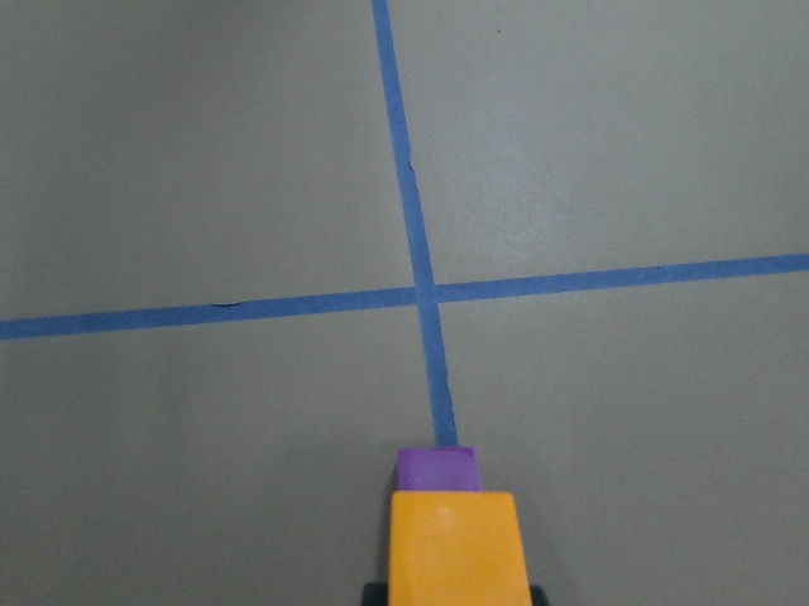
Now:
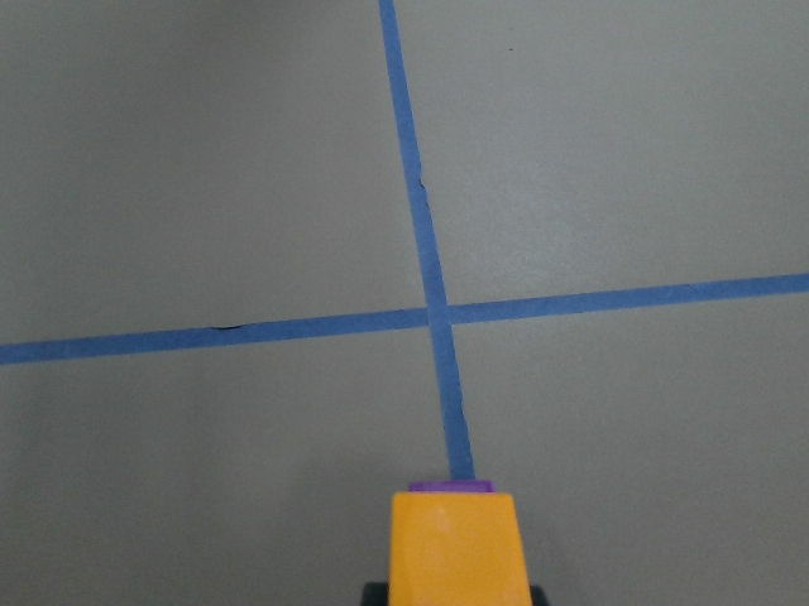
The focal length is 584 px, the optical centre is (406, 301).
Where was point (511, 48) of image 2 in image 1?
[498, 30]
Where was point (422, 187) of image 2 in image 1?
[411, 169]
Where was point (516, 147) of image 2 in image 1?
[501, 130]
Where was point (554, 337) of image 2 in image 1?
[533, 315]
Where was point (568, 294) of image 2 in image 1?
[547, 275]
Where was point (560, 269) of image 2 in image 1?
[540, 251]
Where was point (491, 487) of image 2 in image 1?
[472, 453]
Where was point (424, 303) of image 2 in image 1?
[412, 282]
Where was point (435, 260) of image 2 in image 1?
[423, 241]
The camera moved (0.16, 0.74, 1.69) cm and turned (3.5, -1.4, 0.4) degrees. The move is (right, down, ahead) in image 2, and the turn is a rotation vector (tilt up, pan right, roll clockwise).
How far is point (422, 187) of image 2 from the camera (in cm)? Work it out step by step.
Match in image 1: (411, 169)
Lens distortion: small
Without the rotation = (411, 169) rotated by (-3.5, 1.4, -0.4) degrees = (424, 206)
Parallax in y = 206 - 187 = 19 px
Pixels from centre = 206 - 301 = -95 px
Depth = (focal length * move down - pixels from centre * move ahead) / parallax = (584 * 0.74 - (-95) * 1.69) / 19 = (432.16 - (-160.55)) / 19 = 592.71 / 19 = 31.2 cm
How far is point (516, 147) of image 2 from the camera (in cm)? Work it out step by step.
Match in image 1: (501, 130)
Lens distortion: small
Without the rotation = (501, 130) rotated by (-3.5, 1.4, -0.4) degrees = (513, 167)
Parallax in y = 167 - 147 = 20 px
Pixels from centre = 167 - 301 = -134 px
Depth = (focal length * move down - pixels from centre * move ahead) / parallax = (584 * 0.74 - (-134) * 1.69) / 20 = (432.16 - (-226.46)) / 20 = 658.62 / 20 = 32.9 cm
